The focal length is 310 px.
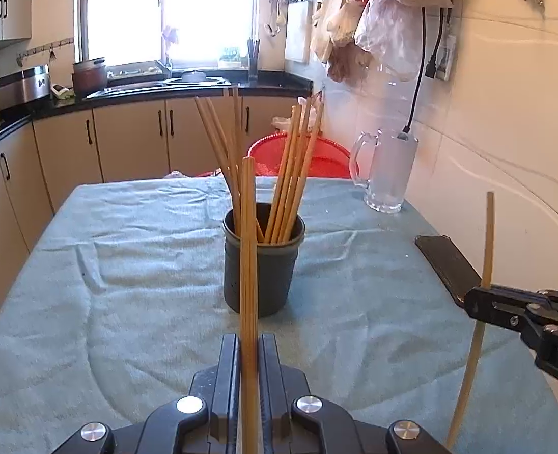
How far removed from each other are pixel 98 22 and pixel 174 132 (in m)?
1.109

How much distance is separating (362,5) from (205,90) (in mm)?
833

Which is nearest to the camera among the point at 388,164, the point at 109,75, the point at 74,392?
the point at 74,392

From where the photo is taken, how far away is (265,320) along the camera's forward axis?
13.04 inches

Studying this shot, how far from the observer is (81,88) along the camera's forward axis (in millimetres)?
1430

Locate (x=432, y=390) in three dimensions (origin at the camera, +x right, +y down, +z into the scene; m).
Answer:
(0.166, 0.163, 0.267)

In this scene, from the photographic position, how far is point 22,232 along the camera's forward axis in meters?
1.103

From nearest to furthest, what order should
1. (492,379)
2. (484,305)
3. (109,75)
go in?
(484,305) < (492,379) < (109,75)

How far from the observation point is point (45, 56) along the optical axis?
4.513 ft

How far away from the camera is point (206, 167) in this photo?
1.564m

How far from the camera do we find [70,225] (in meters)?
0.440

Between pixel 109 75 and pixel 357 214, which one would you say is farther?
pixel 109 75

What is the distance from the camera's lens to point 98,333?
27.9cm

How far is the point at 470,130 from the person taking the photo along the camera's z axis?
22.29 inches

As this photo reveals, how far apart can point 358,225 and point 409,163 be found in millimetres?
163

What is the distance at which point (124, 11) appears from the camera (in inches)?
58.72

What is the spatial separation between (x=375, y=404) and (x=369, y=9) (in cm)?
81.3

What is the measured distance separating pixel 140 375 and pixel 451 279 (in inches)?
16.99

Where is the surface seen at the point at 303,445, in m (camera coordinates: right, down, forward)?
(0.007, 0.053, 0.063)

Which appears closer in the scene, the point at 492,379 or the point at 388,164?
the point at 492,379

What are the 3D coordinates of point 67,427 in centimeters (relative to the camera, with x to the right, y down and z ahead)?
(-18.2, 17.0, 18.3)

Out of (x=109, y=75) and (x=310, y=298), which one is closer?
(x=310, y=298)

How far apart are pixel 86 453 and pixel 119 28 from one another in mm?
2245
